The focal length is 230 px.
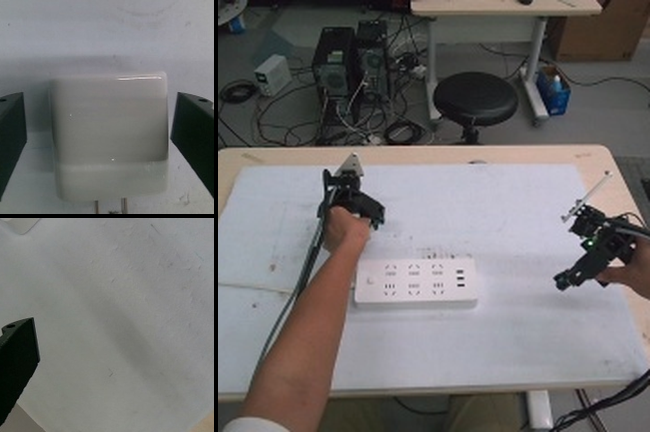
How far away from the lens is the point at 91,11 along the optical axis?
0.106m

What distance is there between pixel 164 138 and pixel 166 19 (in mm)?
60

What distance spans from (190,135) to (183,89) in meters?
0.035

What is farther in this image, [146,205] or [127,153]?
[146,205]

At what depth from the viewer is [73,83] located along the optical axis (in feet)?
0.268

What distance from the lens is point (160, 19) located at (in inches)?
4.46

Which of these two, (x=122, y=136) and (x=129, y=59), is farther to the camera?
(x=129, y=59)

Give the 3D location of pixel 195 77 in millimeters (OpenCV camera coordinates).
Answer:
(44, -15, 119)

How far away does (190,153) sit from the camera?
0.301 ft

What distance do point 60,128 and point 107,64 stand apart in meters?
0.043

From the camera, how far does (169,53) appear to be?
0.116 m

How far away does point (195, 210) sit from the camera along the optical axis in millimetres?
126

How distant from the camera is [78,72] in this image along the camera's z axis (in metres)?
0.107

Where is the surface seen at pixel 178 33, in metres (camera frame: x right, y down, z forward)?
(0.035, -0.036, 0.116)

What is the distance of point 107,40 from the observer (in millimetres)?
109

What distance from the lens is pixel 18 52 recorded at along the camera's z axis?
101 mm

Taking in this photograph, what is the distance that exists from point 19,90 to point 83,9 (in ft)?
0.160

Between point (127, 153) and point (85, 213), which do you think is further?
point (85, 213)

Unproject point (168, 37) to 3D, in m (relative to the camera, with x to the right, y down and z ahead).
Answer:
(0.030, -0.034, 0.115)
